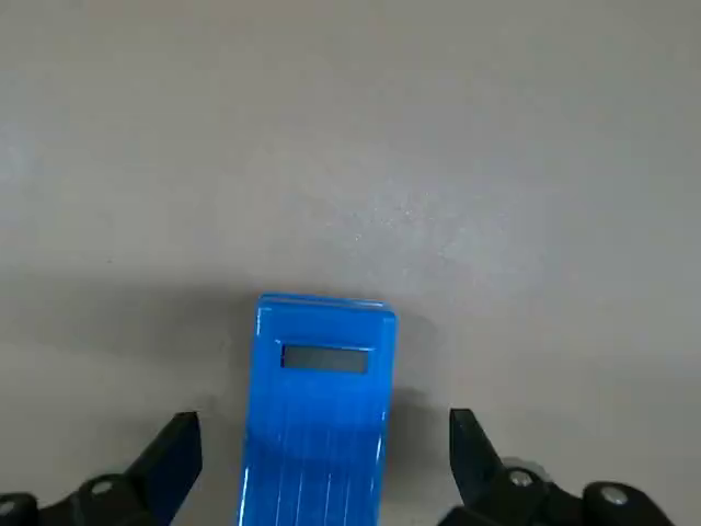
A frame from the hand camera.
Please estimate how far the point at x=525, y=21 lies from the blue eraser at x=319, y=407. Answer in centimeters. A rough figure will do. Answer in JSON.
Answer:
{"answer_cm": 19}
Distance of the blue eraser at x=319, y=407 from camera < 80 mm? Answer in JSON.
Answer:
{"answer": false}
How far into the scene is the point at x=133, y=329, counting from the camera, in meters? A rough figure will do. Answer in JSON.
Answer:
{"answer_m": 0.18}
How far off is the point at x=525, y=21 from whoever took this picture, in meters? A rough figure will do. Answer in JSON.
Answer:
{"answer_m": 0.19}
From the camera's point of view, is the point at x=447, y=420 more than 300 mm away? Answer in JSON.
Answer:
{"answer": false}
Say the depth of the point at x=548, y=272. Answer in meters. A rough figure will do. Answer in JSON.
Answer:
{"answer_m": 0.19}
